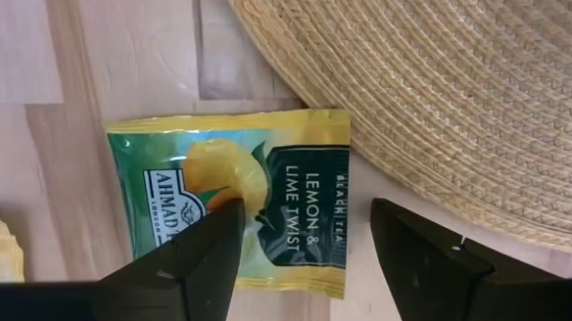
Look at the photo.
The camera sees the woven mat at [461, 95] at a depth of 9.9 cm.
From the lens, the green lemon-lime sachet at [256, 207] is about 10.3 cm away.
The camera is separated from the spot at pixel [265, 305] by 11.9 cm.
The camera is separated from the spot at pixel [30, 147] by 10.3 cm.
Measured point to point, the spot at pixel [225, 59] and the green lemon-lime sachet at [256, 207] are 4.7 cm apart.
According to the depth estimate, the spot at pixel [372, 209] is 10.6 cm from the camera.
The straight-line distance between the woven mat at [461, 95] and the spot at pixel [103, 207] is 12.3 cm.
